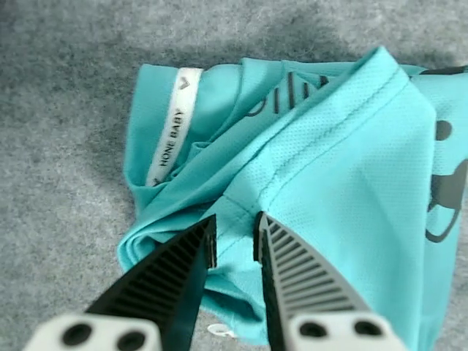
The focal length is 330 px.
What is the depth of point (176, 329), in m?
0.083
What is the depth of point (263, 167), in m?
0.129
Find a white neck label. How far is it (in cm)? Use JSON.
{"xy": [180, 109], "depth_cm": 13.5}
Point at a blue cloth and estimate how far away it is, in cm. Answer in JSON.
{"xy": [283, 129], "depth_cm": 12.6}
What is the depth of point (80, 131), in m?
0.164
